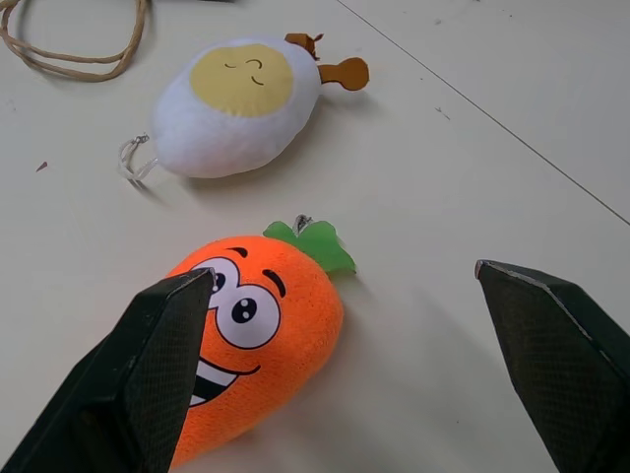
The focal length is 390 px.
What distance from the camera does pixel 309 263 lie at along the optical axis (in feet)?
0.485

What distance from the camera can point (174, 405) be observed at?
0.076m

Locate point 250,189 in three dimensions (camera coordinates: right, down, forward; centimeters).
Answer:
(-3.1, -2.4, 20.4)

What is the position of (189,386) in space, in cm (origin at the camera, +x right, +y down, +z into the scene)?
(-2.7, 3.4, 8.6)

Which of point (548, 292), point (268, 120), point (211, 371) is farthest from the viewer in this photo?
point (268, 120)

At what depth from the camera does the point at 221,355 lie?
0.126m

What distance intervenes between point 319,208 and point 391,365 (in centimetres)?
8.3

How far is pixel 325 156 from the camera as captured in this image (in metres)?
0.216

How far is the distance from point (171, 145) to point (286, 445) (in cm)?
13.7

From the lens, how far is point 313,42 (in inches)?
9.38

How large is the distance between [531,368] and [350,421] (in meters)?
0.086

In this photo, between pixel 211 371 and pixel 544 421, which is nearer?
pixel 544 421

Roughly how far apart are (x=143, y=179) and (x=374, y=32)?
0.186m

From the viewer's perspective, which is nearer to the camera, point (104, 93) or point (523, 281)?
point (523, 281)

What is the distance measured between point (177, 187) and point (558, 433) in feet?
0.603

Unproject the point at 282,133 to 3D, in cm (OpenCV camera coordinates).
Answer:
(-1.4, -5.1, 19.2)

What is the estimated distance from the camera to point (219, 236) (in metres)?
0.192

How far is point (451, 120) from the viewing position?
9.32 inches

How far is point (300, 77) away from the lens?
0.644 ft

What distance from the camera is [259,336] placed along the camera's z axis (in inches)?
5.10

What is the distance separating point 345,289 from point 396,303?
23 mm

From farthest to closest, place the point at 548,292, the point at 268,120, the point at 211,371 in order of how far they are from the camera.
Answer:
the point at 268,120, the point at 211,371, the point at 548,292

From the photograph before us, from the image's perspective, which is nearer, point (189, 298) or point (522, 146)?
point (189, 298)
